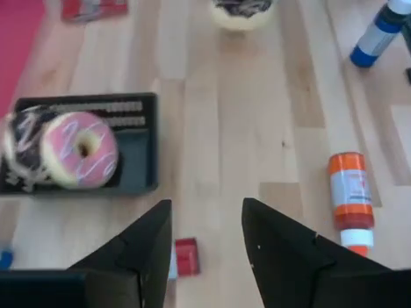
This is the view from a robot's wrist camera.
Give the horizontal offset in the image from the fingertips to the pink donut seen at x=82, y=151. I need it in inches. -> 4.5 inches to the left
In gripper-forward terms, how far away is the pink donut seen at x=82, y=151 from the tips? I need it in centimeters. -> 17.5 centimeters
